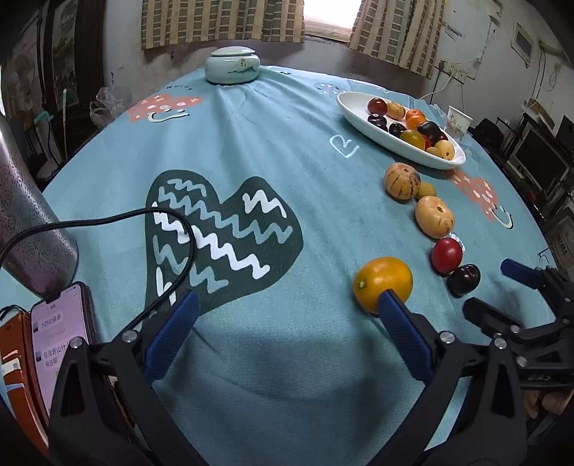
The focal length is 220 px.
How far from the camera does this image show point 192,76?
0.452 m

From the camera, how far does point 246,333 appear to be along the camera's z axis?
11.7 centimetres

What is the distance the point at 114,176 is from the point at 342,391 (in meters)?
0.280

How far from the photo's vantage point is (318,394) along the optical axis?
0.097 metres

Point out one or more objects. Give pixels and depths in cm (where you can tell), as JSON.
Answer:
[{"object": "metal flask", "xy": [25, 222]}, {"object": "red fruit", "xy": [446, 255], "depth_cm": 15.0}, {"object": "paper cup", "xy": [459, 122], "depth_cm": 36.3}, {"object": "white oval dish", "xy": [358, 118], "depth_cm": 26.7}, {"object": "pale lidded jar", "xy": [233, 66], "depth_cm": 38.8}, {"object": "black cable", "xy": [142, 212]}]

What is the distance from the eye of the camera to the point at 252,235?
16.2 centimetres

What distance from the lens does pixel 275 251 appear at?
0.509ft

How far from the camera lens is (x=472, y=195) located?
10.27 inches

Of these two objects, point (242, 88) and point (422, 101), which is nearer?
point (242, 88)

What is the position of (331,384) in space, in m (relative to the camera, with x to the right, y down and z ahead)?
(0.025, 0.090, 0.101)

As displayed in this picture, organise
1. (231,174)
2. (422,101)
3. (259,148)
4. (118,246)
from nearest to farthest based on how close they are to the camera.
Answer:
(118,246) → (231,174) → (259,148) → (422,101)

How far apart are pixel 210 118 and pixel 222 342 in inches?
11.64

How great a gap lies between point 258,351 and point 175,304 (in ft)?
0.178

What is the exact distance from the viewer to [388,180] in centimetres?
21.0

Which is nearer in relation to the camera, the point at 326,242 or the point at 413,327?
the point at 413,327

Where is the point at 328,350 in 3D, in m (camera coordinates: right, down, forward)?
(0.025, 0.073, 0.114)

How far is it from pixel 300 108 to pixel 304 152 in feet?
0.504

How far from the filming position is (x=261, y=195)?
0.185 m
